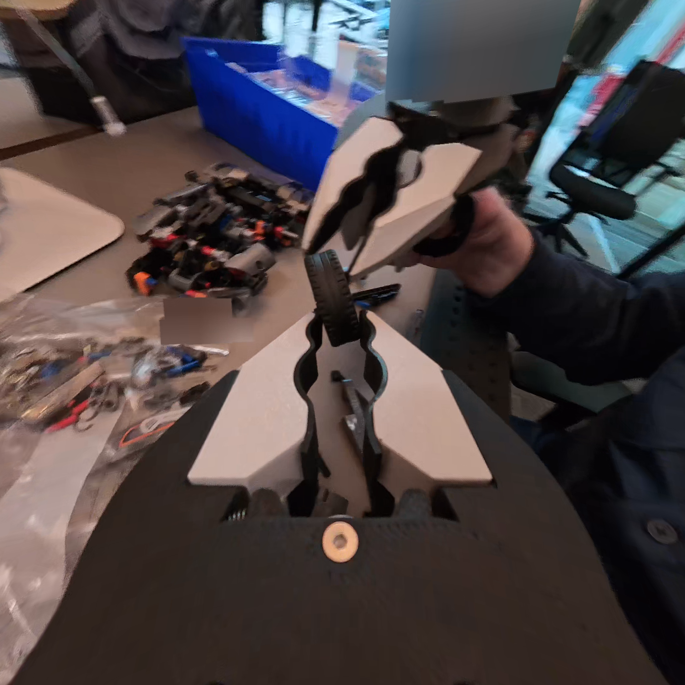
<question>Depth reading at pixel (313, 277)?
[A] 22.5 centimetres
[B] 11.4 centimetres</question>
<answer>[B]</answer>
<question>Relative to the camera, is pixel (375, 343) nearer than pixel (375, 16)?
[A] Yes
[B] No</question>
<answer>[A]</answer>
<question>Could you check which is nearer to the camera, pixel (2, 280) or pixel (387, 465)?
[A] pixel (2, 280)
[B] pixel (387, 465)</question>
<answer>[B]</answer>
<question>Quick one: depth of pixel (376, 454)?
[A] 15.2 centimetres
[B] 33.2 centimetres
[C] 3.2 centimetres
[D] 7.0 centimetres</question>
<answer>[D]</answer>
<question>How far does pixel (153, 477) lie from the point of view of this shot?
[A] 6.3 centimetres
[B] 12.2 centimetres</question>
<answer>[A]</answer>
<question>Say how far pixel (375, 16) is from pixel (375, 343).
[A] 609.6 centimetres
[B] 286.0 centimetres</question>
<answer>[A]</answer>
